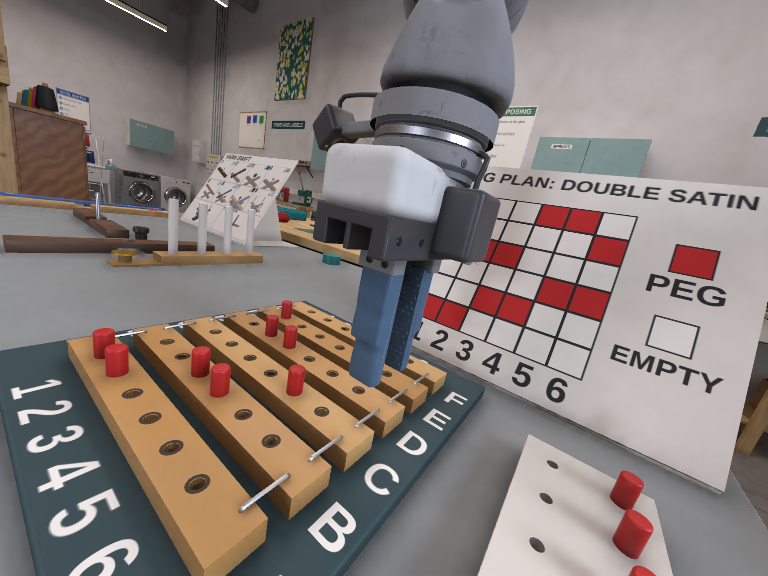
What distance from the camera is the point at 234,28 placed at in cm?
563.6

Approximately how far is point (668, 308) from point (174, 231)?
72.3 centimetres

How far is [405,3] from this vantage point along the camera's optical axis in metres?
0.16

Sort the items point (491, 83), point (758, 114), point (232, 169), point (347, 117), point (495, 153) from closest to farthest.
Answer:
1. point (491, 83)
2. point (347, 117)
3. point (232, 169)
4. point (758, 114)
5. point (495, 153)

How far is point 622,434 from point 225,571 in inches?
12.82

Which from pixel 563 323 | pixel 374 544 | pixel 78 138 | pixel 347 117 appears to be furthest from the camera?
pixel 78 138

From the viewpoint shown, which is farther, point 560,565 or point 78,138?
point 78,138

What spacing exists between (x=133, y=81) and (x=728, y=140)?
930.7 centimetres

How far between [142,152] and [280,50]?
4.15 metres

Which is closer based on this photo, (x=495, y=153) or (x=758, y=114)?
(x=758, y=114)

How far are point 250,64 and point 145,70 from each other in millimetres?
2747

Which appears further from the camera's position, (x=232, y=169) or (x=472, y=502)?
(x=232, y=169)

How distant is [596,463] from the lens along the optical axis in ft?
0.82

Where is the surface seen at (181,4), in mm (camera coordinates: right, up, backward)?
(-4378, 6129, -6409)

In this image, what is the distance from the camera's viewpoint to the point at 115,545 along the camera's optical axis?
0.12 meters

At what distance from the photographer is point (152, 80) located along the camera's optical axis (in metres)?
6.40

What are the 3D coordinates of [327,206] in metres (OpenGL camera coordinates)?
(-0.027, 0.039, -0.144)

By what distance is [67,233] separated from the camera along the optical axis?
2.026 feet

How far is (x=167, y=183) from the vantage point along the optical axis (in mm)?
6670

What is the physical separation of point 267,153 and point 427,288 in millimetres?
6160

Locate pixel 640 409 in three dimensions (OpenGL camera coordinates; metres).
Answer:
(0.240, -0.114, -0.277)

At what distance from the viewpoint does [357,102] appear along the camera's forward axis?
13.641ft

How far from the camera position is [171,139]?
6.72 metres
